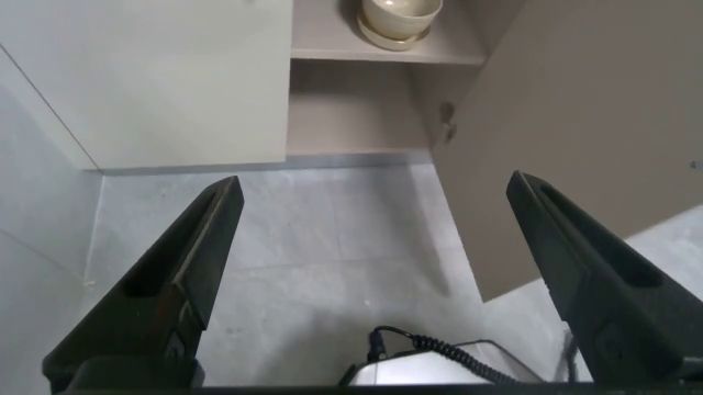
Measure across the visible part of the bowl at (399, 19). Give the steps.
Physical size: about 11.0 cm
Edges: (368, 19), (432, 19)
Apparent size = 432 - 368 = 64 px
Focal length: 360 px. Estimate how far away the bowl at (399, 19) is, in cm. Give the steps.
Depth = focal length * physical size / apparent size = 360 * 11.0 / 64 = 61.9 cm
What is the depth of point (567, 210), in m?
0.105
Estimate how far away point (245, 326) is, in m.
0.749
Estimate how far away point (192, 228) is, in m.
0.104
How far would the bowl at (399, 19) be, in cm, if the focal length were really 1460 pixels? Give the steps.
Depth = focal length * physical size / apparent size = 1460 * 11.0 / 64 = 250.9 cm
